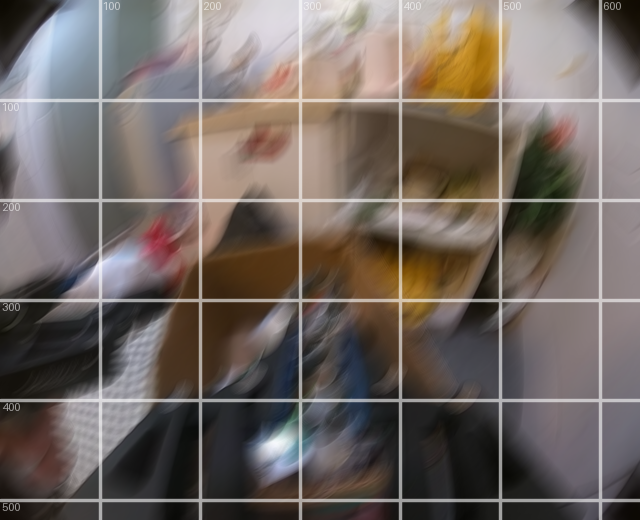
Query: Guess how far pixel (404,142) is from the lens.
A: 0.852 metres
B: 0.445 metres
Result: A
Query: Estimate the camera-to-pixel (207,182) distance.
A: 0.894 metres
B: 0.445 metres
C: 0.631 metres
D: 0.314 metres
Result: A
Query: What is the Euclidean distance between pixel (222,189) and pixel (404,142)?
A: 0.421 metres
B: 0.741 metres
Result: B
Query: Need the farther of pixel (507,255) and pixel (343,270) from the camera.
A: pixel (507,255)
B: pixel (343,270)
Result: A
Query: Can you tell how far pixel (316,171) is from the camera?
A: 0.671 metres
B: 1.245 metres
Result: A
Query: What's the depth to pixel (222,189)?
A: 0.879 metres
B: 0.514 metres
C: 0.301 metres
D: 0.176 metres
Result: A
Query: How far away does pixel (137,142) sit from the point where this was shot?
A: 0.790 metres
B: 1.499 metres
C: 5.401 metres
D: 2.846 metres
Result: A
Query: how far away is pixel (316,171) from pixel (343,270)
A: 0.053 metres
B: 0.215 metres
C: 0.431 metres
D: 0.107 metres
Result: C
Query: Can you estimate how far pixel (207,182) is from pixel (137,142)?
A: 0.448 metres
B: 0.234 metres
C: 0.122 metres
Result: A
